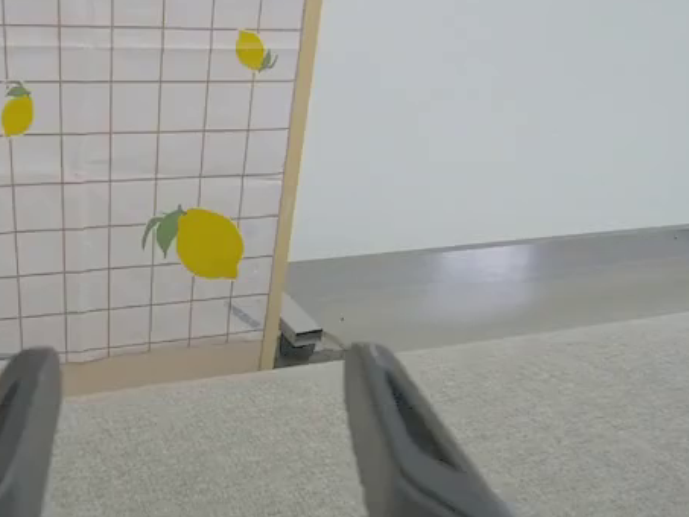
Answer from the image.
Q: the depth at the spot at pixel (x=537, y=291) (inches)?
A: 53.7 inches
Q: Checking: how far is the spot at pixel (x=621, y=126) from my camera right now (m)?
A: 1.327 metres
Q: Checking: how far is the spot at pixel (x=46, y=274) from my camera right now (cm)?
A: 75.8 centimetres
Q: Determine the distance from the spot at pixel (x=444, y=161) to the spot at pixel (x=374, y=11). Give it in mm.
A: 262 millimetres
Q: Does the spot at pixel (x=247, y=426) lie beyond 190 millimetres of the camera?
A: Yes
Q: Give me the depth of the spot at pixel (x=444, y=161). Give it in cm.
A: 118.3 centimetres
